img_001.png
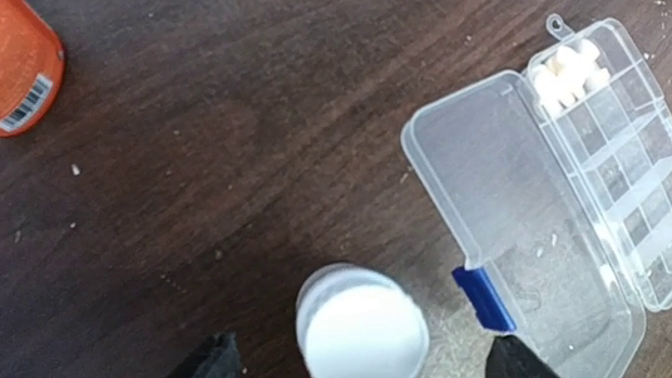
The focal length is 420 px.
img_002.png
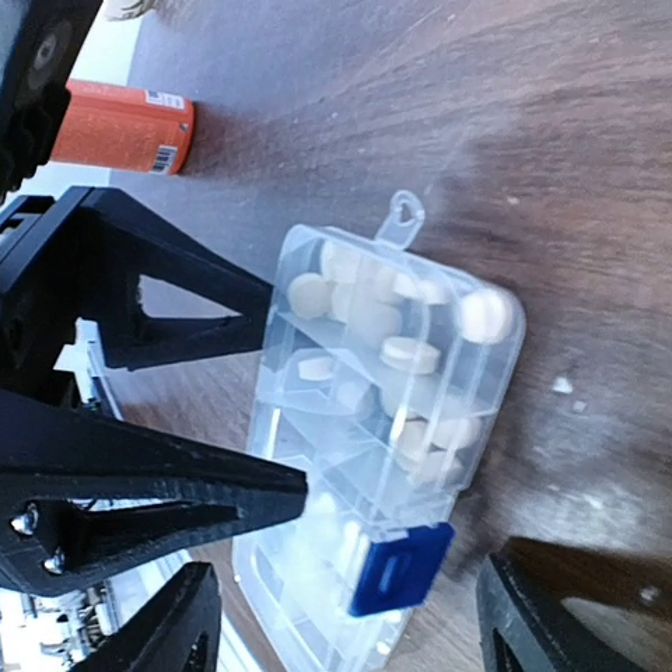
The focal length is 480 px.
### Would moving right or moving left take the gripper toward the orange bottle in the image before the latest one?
left

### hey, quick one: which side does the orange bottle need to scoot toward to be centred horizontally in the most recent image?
right

